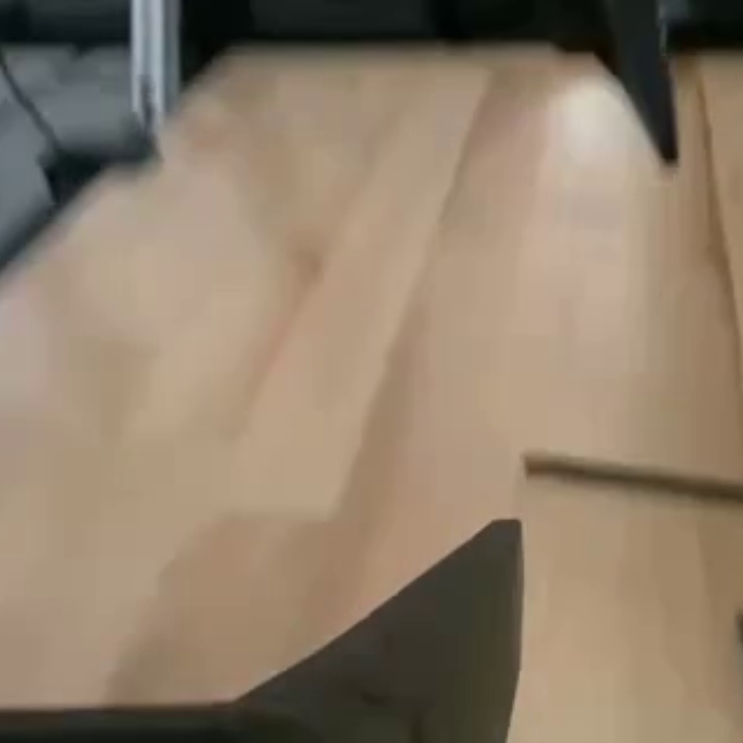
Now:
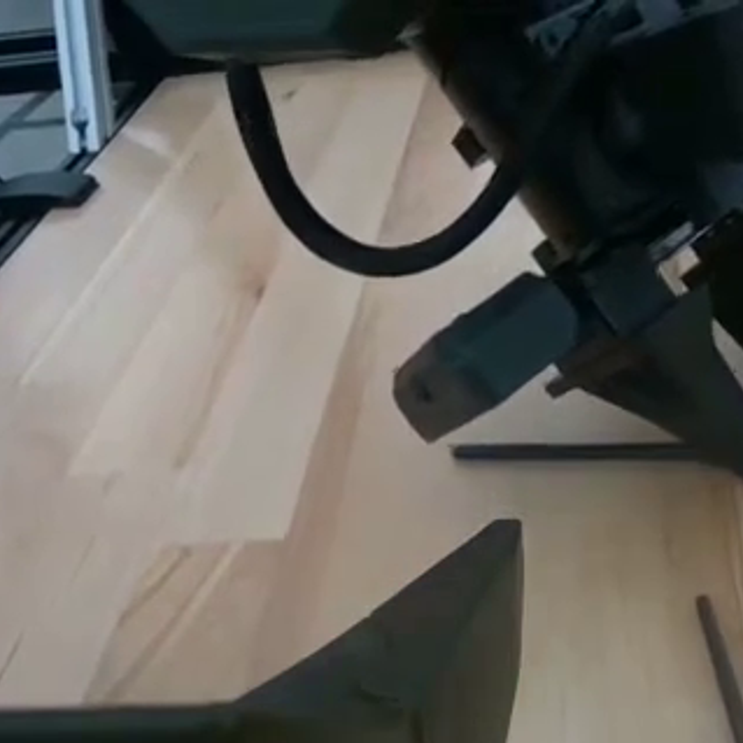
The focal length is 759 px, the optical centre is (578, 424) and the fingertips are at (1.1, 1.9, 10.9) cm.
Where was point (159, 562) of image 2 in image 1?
[207, 529]
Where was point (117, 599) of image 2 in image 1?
[163, 559]
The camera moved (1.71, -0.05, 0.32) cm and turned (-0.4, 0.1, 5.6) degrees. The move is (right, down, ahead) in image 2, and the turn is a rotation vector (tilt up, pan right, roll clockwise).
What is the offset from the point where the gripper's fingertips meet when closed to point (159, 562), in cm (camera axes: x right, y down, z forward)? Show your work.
Match in image 1: (207, 529)
Lens distortion: small
Without the rotation = (207, 529) rotated by (0.4, -0.1, -5.6) degrees = (218, 559)
Shift in x = 218 − 159 = 59 px
Pixels from centre = 218 − 578 = -360 px
Depth = (focal length × move right − pixels from centre × move ahead) / shift = (759 × 1.71 − (-360) × 0.32) / 59 = (1297.89 − (-115.2)) / 59 = 1413.09 / 59 = 24.0 cm
Right of the camera = (x − centre x) × depth / focal length = (159 − 578) × 24.0 / 759 = -13.2 cm
Down from the camera = (y − centre y) × depth / focal length = (562 − 424) × 24.0 / 759 = 4.4 cm
From the fingertips = (right, down, depth) − fingertips = (-13.2, 4.4, 24.0) − (1.1, 1.9, 10.9) = (-14.3, 2.5, 13.1) cm
Between the fingers? no
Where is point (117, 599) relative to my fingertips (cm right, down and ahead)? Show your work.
Match in image 1: (163, 559)
Lens distortion: small
Without the rotation = (163, 559) rotated by (0.4, -0.1, -5.6) degrees = (177, 594)
Shift in x = 177 − 117 = 60 px
Pixels from centre = 177 − 578 = -401 px
Depth = (focal length × move right − pixels from centre × move ahead) / shift = (759 × 1.71 − (-401) × 0.32) / 60 = (1297.89 − (-128.32)) / 60 = 1426.21 / 60 = 23.8 cm
Right of the camera ≈ -14.6 cm
Down from the camera ≈ 5.6 cm
From the fingertips = (right, down, depth) − fingertips = (-14.6, 5.6, 23.8) − (1.1, 1.9, 10.9) = (-15.7, 3.7, 12.9) cm
Between the fingers? no
